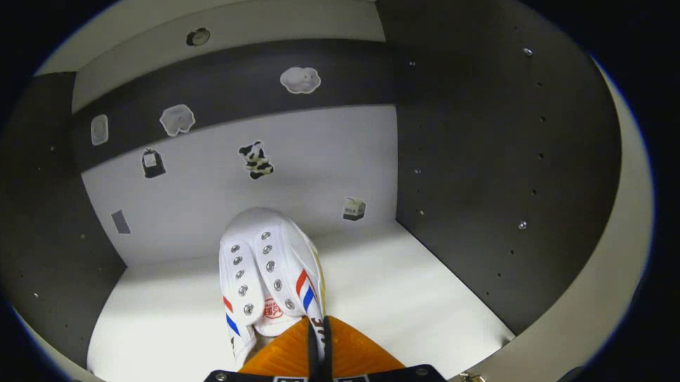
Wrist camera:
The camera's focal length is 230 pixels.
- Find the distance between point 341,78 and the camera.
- 26.5 centimetres.
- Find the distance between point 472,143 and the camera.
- 18.2 centimetres.
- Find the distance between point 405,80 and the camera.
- 25.2 centimetres.
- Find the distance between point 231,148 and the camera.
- 25.7 centimetres.
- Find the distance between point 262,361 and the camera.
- 7.1 centimetres.
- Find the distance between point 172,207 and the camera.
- 25.3 centimetres.
